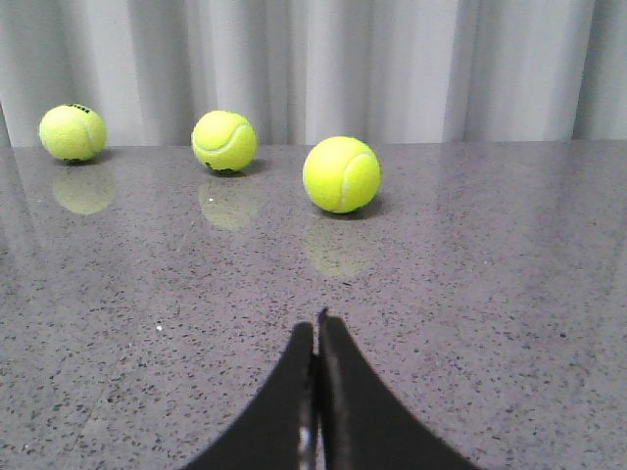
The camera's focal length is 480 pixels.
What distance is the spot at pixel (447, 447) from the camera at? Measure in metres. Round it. 0.07
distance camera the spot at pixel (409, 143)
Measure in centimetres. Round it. 66
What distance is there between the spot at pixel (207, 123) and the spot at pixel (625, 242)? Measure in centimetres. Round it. 39
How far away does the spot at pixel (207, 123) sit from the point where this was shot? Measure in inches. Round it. 20
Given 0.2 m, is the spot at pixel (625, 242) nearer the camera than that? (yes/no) No.
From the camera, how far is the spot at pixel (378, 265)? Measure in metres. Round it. 0.34
